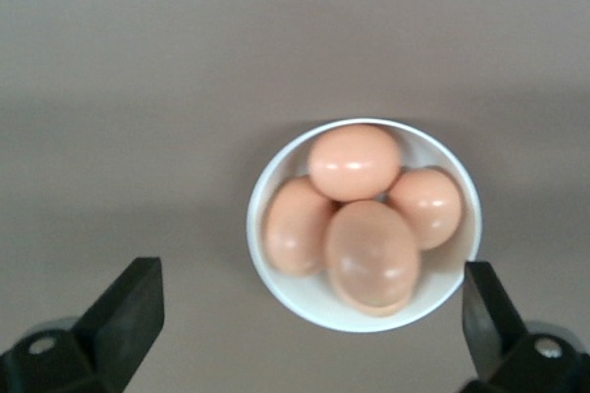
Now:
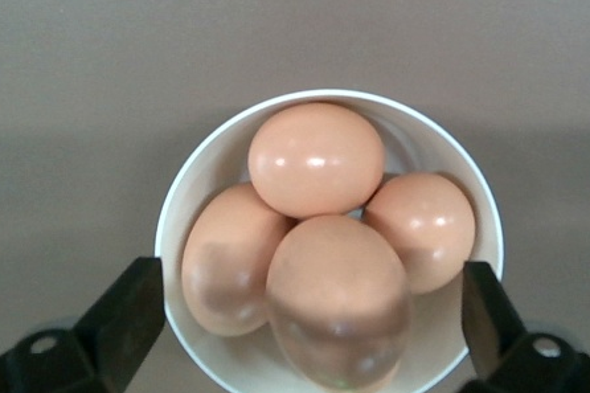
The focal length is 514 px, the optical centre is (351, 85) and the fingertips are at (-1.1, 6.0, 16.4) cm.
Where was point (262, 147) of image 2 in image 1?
[317, 156]
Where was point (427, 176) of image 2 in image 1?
[429, 172]
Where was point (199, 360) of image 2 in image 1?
[279, 292]
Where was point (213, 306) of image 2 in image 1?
[288, 259]
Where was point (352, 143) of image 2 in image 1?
[377, 152]
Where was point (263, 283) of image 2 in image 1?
[321, 245]
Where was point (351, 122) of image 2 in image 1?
[376, 137]
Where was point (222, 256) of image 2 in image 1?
[293, 227]
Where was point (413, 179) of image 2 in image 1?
[419, 174]
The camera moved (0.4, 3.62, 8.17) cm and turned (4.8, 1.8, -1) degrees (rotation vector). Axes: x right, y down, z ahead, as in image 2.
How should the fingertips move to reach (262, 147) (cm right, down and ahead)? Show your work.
Match in image 1: (317, 156)
Lens distortion: small
Corrected for the turn = (317, 156) rotated by (-4.8, -1.8, 1) degrees = (298, 200)
Disparity in y = 200 - 147 = 53 px
Pixels from centre = 200 - 85 = 115 px
Depth = (focal length · move down - pixels from centre · move ahead) / disparity = (514 · 3.62 - 115 · 8.17) / 53 = (1860.68 - 939.55) / 53 = 921.13 / 53 = 17.4 cm
Right of the camera = (x - centre x) · depth / focal length = (262 - 351) · 17.4 / 514 = -3.0 cm
Down from the camera = (y - centre y) · depth / focal length = (147 - 85) · 17.4 / 514 = 2.1 cm
Offset = (right, down, depth) - fingertips = (-3.0, 2.1, 17.4) - (-1.1, 6.0, 16.4) = (-1.9, -3.9, 1.0) cm
Between the fingers? no
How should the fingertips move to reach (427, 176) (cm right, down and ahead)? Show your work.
Match in image 1: (429, 172)
Lens distortion: small
Corrected for the turn = (429, 172) rotated by (-4.8, -1.8, 1) degrees = (412, 218)
Disparity in y = 218 - 176 = 42 px
Pixels from centre = 218 - 85 = 133 px
Depth = (focal length · move down - pixels from centre · move ahead) / disparity = (514 · 3.62 - 133 · 8.17) / 42 = (1860.68 - 1086.61) / 42 = 774.07 / 42 = 18.4 cm
Right of the camera = (x - centre x) · depth / focal length = (427 - 351) · 18.4 / 514 = 2.7 cm
Down from the camera = (y - centre y) · depth / focal length = (176 - 85) · 18.4 / 514 = 3.3 cm
Offset = (right, down, depth) - fingertips = (2.7, 3.3, 18.4) - (-1.1, 6.0, 16.4) = (3.8, -2.7, 2.0) cm
Between the fingers? no
